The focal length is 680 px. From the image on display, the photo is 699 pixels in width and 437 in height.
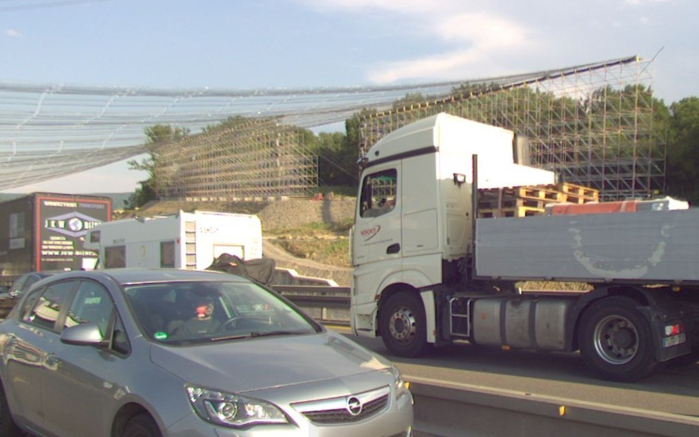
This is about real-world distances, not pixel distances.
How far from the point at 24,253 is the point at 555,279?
69.9 feet

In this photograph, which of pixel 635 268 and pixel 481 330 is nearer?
pixel 635 268

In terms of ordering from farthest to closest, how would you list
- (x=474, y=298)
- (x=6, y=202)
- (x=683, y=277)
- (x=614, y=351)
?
1. (x=6, y=202)
2. (x=474, y=298)
3. (x=614, y=351)
4. (x=683, y=277)

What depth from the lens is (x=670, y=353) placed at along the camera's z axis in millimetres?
7432

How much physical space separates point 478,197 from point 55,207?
1905 centimetres

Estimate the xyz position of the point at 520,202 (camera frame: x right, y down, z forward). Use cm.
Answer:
(237, -22, 915)

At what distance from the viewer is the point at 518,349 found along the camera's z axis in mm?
9241

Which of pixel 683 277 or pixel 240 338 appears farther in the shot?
pixel 683 277

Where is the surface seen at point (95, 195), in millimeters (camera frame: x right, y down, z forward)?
(-8819, -741, 25205)

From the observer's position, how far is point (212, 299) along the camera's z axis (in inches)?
251

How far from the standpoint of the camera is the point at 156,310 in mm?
6960

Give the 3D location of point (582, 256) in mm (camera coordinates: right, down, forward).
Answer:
(2958, 464, 8253)

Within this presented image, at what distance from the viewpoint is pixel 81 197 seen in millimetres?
25127

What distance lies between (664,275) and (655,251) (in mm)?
288

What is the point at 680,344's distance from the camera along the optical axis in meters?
7.60

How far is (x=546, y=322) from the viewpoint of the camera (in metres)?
8.69

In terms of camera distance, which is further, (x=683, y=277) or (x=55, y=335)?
(x=683, y=277)

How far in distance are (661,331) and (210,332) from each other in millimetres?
5150

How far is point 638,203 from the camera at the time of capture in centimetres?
824

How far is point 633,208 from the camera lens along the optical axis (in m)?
8.28

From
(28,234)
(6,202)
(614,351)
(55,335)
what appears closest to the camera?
(55,335)

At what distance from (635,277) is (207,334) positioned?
513 centimetres

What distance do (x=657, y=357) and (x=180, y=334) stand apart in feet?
17.7
